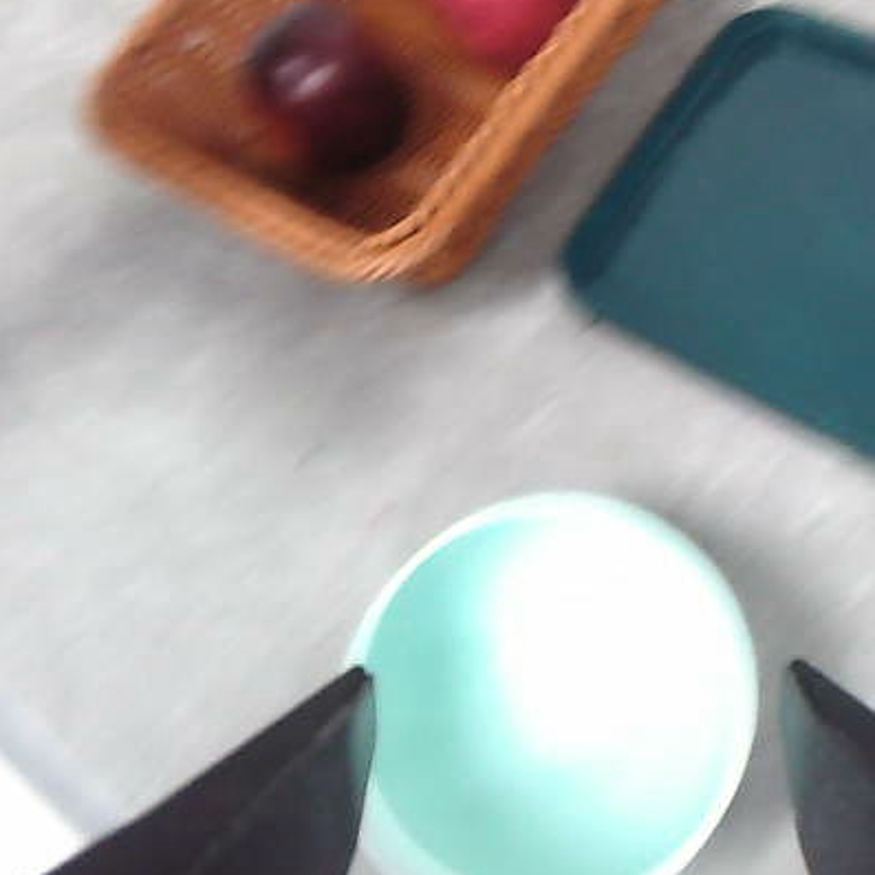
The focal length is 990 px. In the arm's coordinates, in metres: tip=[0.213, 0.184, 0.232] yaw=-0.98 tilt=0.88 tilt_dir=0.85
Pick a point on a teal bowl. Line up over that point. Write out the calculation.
Teal bowl: pixel (558, 704)
Going straight down, the gripper lands at: (775, 854)
Gap right in the image ≈ -0.062 m
Gap up in the image ≈ 0.044 m
Image right, in the arm's axes = (cos(yaw), sin(yaw)) = (cos(-0.98), sin(-0.98)) = (0.557, -0.830)
Image up, in the arm's axes = (-sin(yaw), cos(yaw)) = (0.830, 0.557)
Move = gap right × image right + gap up × image up = -0.062 × (0.557, -0.830) + 0.044 × (0.830, 0.557) = (0.002, 0.076) m
New position = tip + move = (0.213, 0.184) + (0.002, 0.076) = (0.215, 0.260) m
Distance to move = √(0.002² + 0.076²) = 0.076 m
Lined up before moving (within 0.02 m)? 0.076 ≥ 0.02, so no
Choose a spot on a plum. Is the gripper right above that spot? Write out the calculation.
Plum: pixel (320, 84)
Going straight down, the gripper lands at: (775, 854)
Gap right in the image ≈ -0.145 m
Gap up in the image ≈ 0.276 m
Image right, in the arm's axes = (cos(yaw), sin(yaw)) = (cos(-0.98), sin(-0.98)) = (0.557, -0.830)
Image up, in the arm's axes = (-sin(yaw), cos(yaw)) = (0.830, 0.557)
Move = gap right × image right + gap up × image up = -0.145 × (0.557, -0.830) + 0.276 × (0.830, 0.557) = (0.148, 0.274) m
New position = tip + move = (0.213, 0.184) + (0.148, 0.274) = (0.361, 0.458) m
Distance to move = √(0.148² + 0.274²) = 0.311 m
Lined up (within 0.02 m)? 0.311 ≥ 0.02, so no
